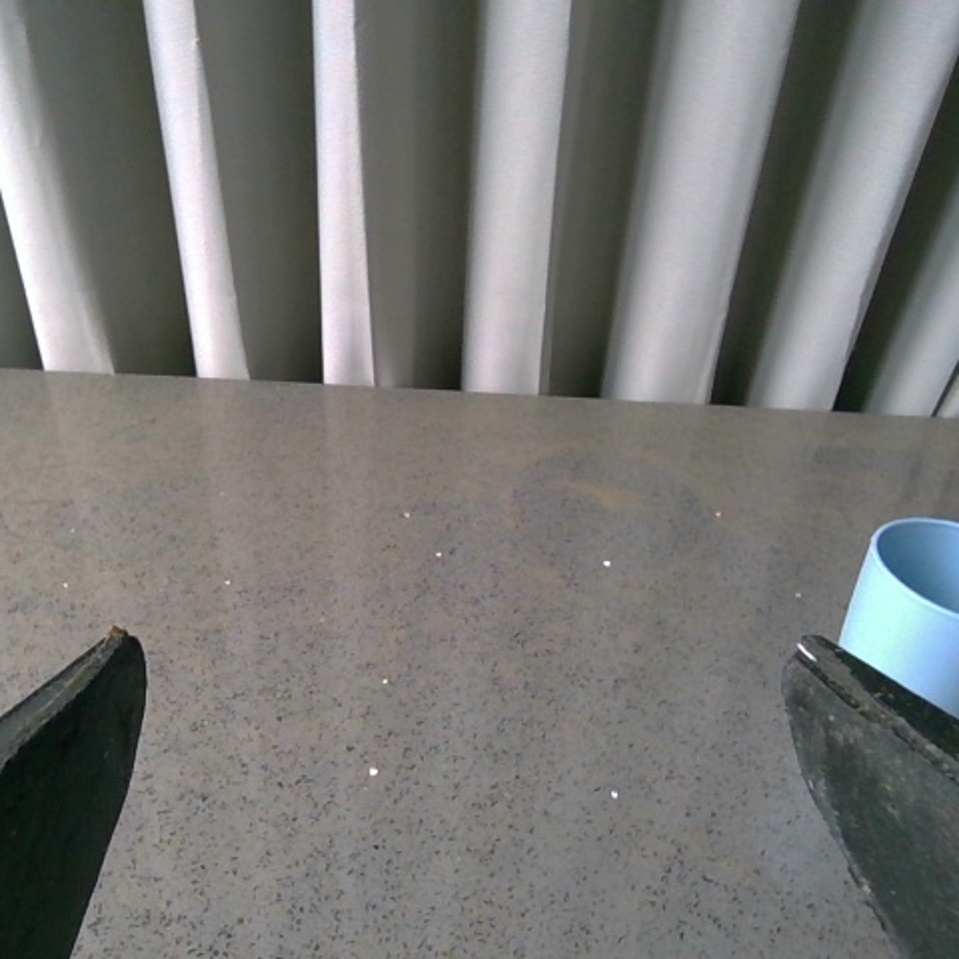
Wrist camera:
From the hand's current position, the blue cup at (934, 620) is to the right.
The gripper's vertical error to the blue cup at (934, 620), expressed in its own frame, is 14 cm down.
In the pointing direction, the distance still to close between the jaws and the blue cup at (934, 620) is 18 cm.
